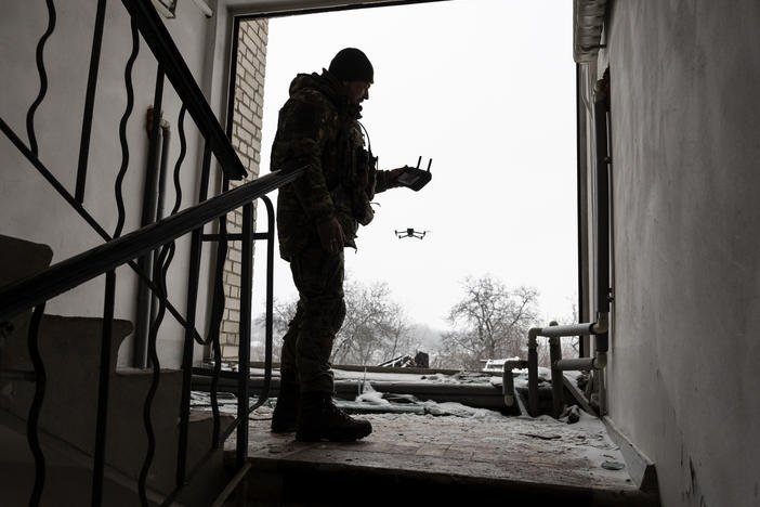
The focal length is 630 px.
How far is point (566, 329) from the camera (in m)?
2.939
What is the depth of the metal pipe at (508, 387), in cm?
334.8
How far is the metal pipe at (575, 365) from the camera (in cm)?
291.8
